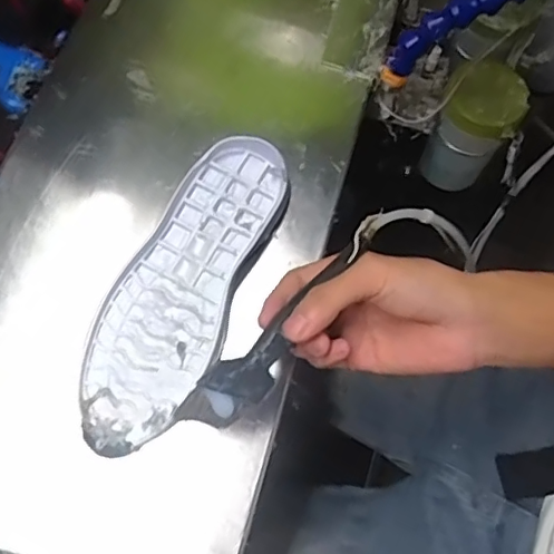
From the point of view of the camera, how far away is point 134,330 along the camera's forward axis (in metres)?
0.421

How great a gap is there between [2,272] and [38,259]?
0.95 inches

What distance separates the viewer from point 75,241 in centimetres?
43.8

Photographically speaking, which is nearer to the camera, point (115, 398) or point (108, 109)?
point (115, 398)

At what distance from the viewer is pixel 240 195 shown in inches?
17.55

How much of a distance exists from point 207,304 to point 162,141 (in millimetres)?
135

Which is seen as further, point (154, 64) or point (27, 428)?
point (154, 64)

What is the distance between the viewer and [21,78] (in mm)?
520

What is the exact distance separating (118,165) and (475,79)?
0.307m

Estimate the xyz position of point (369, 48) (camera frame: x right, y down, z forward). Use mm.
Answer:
(76, -188, 491)

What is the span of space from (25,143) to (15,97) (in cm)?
7.3

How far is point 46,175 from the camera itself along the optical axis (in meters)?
0.462

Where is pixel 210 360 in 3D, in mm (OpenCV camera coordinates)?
(-43, 53, 418)

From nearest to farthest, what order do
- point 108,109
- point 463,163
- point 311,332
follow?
point 311,332, point 108,109, point 463,163

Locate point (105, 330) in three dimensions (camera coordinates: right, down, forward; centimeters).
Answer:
(-11.1, 3.3, 42.0)

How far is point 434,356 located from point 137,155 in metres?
0.256

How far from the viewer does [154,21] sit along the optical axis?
0.810 meters

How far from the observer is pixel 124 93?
18.75 inches

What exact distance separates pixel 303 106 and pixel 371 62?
392mm

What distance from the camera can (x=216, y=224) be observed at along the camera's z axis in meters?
0.439

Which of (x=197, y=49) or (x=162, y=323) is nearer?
(x=162, y=323)

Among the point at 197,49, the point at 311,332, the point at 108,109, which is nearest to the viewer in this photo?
the point at 311,332

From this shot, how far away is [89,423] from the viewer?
40.1 centimetres
